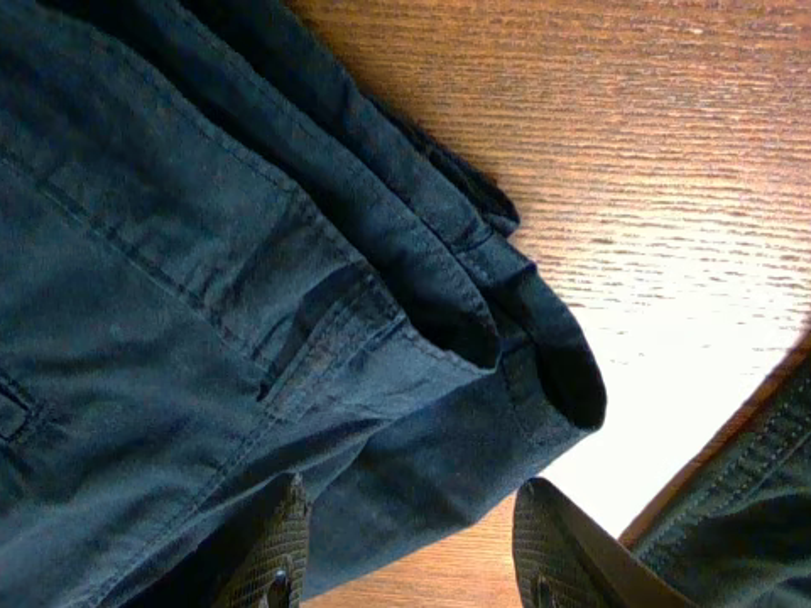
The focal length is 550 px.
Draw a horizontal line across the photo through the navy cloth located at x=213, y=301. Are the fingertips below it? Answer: yes
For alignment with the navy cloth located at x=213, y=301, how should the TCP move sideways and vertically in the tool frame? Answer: left 52 mm; up 11 mm
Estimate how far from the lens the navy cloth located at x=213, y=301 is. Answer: 145 mm
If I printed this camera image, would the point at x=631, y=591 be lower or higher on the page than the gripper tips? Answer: lower
